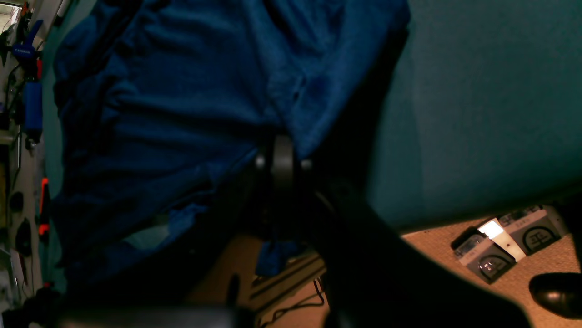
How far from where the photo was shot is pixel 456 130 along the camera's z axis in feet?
0.399

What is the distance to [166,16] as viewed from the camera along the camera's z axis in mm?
232

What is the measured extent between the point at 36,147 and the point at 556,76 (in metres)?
0.906

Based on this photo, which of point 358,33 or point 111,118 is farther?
point 111,118

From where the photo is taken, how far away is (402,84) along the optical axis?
136mm

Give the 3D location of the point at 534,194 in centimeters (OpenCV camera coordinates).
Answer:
(10.5, 1.3, 10.6)

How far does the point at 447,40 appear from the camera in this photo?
0.125 meters

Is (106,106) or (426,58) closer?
(426,58)

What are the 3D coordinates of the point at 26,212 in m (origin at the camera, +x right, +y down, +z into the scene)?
(-0.708, 0.127, 0.652)

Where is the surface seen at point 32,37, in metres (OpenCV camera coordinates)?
(-0.641, -0.313, 0.603)

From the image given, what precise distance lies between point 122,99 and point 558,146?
14.36 inches

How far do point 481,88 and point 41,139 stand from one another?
0.835 m

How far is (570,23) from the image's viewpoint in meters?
0.101

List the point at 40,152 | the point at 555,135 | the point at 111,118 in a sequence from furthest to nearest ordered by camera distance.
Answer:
the point at 40,152
the point at 111,118
the point at 555,135

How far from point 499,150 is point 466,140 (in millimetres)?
14

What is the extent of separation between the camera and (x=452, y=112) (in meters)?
0.123

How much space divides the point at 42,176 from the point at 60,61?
33.6 cm

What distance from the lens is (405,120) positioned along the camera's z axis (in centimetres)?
13.4

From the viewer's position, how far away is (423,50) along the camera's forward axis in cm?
13.1

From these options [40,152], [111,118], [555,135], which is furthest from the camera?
[40,152]

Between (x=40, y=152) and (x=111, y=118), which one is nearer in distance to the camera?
(x=111, y=118)

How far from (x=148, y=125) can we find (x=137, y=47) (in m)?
0.098

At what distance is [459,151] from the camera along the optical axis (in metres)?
0.120
